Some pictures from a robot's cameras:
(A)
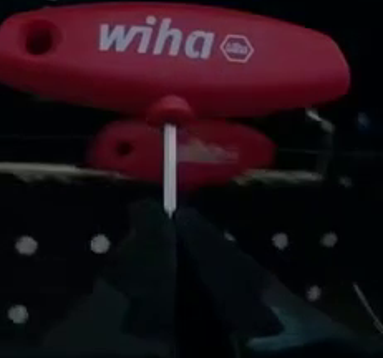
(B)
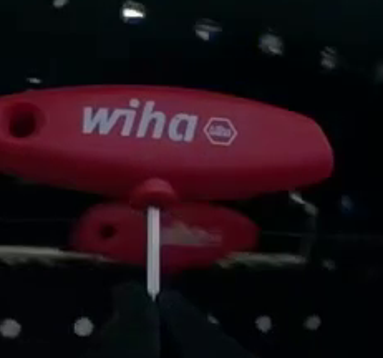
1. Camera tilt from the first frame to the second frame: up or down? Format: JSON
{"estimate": "up"}
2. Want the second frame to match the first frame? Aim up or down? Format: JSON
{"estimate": "down"}
